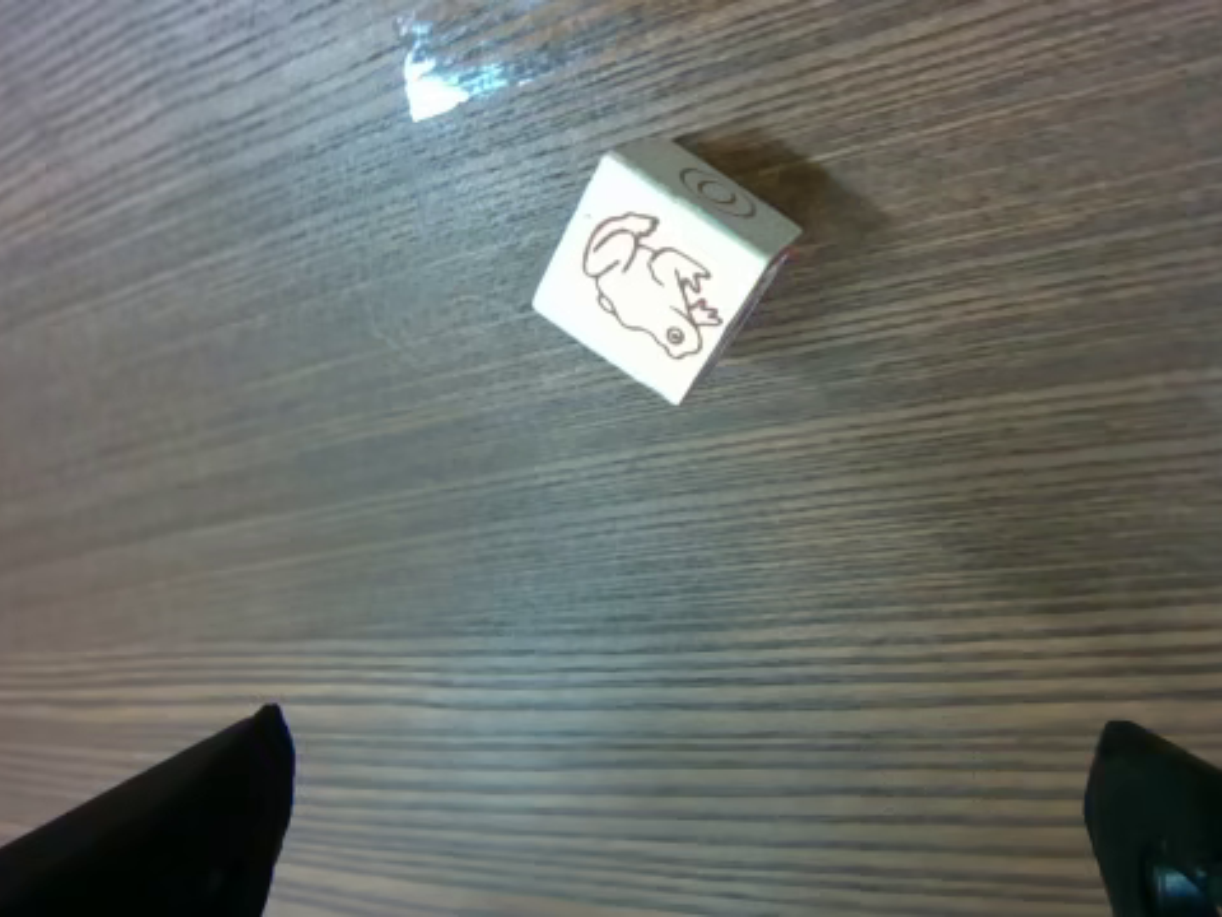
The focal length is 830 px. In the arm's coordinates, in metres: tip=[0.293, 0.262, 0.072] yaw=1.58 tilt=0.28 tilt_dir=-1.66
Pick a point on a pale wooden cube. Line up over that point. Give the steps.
Pale wooden cube: pixel (673, 250)
Where the gripper would land: (806, 475)
Error right in the image ≈ -0.019 m
Error up in the image ≈ 0.048 m
Image right, in the arm's axes = (cos(yaw), sin(yaw)) = (cos(1.58), sin(1.58)) = (-0.009, 1.000)
Image up, in the arm's axes = (-sin(yaw), cos(yaw)) = (-1.000, -0.009)
Move = error right × image right + error up × image up = -0.019 × (-0.009, 1.000) + 0.048 × (-1.000, -0.009) = (-0.048, -0.019) m
New position = tip + move = (0.293, 0.262) + (-0.048, -0.019) = (0.245, 0.243) m
Distance to move = √((-0.048)² + (-0.019)²) = 0.052 m
Lined up to begin with (within 0.02 m)? 0.052 ≥ 0.02, so no
